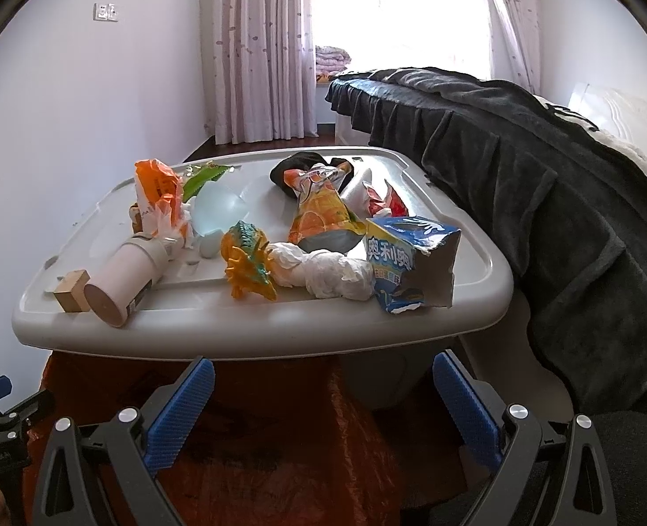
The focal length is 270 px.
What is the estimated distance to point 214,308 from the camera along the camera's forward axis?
204mm

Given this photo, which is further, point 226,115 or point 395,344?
point 226,115

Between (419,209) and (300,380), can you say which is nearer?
(300,380)

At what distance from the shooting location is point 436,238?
158mm

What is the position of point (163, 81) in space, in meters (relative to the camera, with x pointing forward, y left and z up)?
(1.015, 0.843, 0.989)

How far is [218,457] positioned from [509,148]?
23.91 inches

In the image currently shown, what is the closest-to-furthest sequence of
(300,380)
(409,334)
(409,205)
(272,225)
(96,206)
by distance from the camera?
(409,334)
(300,380)
(272,225)
(409,205)
(96,206)

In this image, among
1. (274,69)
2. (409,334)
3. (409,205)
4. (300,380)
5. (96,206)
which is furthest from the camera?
(274,69)

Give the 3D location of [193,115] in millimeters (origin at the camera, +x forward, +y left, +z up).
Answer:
(1519, 891, 1035)

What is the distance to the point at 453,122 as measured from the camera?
351 millimetres

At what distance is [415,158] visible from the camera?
0.48 metres

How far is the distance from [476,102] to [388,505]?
49.4cm

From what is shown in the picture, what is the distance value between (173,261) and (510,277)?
0.35 m

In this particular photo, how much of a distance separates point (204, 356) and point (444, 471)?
0.49 meters

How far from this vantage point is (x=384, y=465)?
163 millimetres

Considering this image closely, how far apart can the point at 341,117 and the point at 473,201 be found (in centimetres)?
124.4

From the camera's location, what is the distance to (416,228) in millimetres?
174

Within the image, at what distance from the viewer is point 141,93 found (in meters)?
0.84

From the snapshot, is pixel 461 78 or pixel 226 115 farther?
pixel 226 115

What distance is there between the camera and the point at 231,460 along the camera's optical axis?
0.33 m

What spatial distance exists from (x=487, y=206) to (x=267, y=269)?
0.30 m

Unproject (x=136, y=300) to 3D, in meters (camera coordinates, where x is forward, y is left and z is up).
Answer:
(0.183, 0.154, -0.029)

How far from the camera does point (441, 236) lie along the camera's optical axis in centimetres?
15.8
